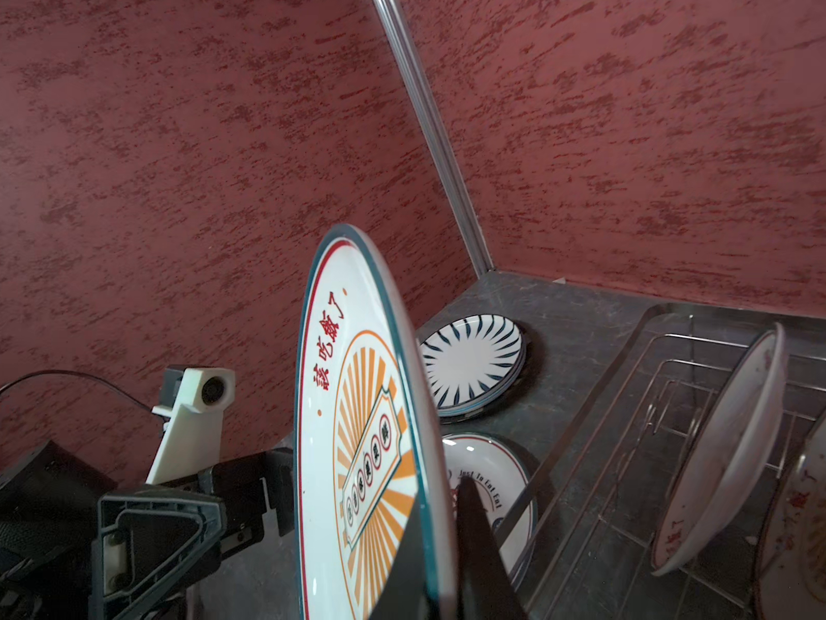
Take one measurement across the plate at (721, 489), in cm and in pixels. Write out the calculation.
Real size ≈ 13.8 cm
Edges: (672, 569), (785, 340)
Size in pixels = √((785 - 672)² + (569 - 340)²) = 255 px
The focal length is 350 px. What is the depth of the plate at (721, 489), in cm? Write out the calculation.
Depth = focal length × real size / size in pixels = 350 × 13.8 / 255 = 18.9 cm
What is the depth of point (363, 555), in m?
0.146
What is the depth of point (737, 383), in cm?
28.5
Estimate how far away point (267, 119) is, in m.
0.596
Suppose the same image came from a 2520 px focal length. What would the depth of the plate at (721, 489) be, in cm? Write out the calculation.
Depth = focal length × real size / size in pixels = 2520 × 13.8 / 255 = 136.4 cm
